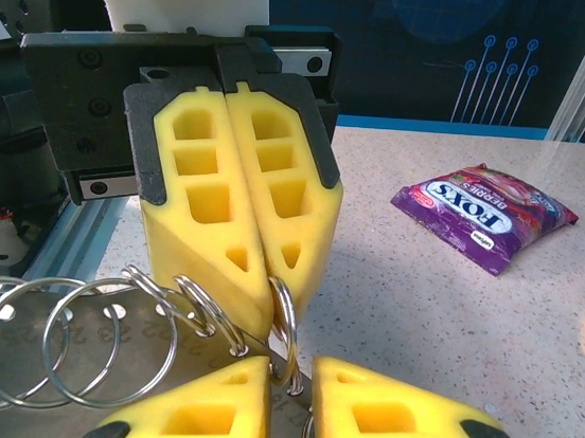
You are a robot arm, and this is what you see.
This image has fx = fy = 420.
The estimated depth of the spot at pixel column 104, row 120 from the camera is 12.9 cm.
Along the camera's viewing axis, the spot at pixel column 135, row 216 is 39.9 cm out.
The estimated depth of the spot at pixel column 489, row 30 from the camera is 64.7 cm.
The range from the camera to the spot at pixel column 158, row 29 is 13.0 cm.
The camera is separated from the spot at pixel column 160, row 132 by 10.3 cm.
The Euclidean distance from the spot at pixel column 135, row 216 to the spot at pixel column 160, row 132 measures 32.0 cm.
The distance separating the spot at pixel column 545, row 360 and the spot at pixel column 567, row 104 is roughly 58.3 cm.
